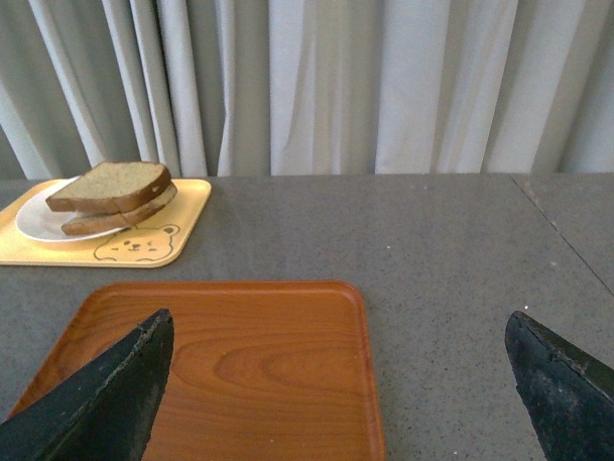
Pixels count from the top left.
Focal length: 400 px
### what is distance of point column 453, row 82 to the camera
Close to 60.6 cm.

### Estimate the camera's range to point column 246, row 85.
63.6 cm.

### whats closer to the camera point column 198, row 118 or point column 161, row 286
Should be point column 161, row 286.

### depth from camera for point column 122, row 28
58.0 cm.

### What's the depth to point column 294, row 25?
55.3 cm, roughly.

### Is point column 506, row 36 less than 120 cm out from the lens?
Yep

